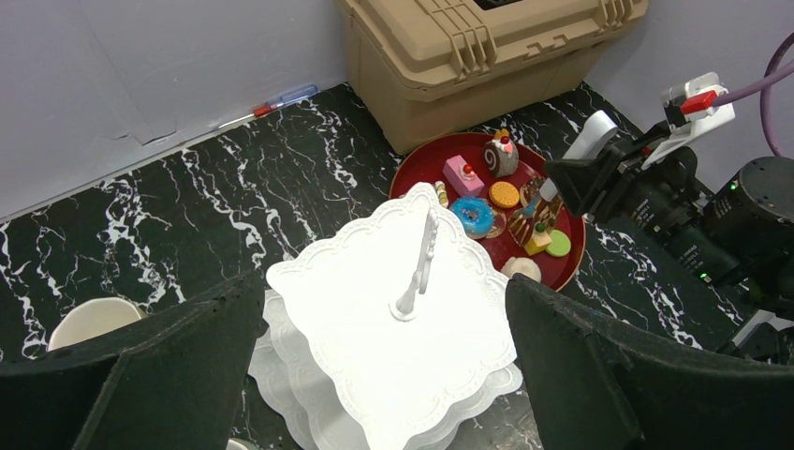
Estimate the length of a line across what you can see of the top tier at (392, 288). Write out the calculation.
Physical size ≈ 14.6 cm
Edges: (352, 222), (461, 401)
Size in the image = sqrt((461 - 352)^2 + (401 - 222)^2) = 210 px
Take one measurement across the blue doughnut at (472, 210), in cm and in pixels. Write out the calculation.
Physical size ≈ 6.6 cm
Edges: (463, 197), (487, 233)
Size in the image = sqrt((487 - 463)^2 + (233 - 197)^2) = 43 px
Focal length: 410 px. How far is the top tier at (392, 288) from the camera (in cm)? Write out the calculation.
Distance from the camera = focal length * physical size / size in the image = 410 * 14.6 / 210 = 28.5 cm
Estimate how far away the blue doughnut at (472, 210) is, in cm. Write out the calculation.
Distance from the camera = focal length * physical size / size in the image = 410 * 6.6 / 43 = 62.9 cm
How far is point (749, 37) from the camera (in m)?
0.590
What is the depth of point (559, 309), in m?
0.103
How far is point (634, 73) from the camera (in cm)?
74.9
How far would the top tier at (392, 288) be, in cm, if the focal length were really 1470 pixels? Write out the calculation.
Distance from the camera = focal length * physical size / size in the image = 1470 * 14.6 / 210 = 102.2 cm
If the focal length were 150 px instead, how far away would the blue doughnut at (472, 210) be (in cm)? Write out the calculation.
Distance from the camera = focal length * physical size / size in the image = 150 * 6.6 / 43 = 23.0 cm
